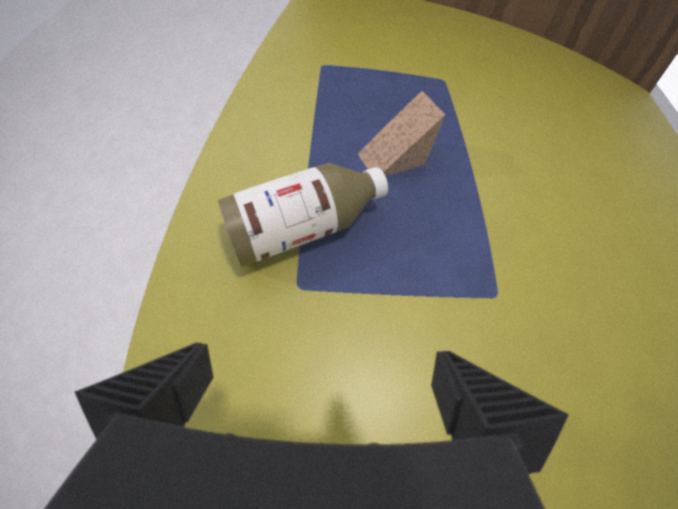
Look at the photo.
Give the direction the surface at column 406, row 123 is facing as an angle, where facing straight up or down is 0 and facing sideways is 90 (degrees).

49 deg

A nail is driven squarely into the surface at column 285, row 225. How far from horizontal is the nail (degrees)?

38 deg

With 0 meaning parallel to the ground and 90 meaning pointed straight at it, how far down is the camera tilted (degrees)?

62 deg

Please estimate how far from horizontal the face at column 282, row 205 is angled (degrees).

20 deg

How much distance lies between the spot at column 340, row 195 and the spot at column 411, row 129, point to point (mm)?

130 mm

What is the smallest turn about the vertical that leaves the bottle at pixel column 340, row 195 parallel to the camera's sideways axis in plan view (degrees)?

25 deg

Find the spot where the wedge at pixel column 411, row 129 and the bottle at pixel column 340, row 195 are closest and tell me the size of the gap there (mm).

29 mm

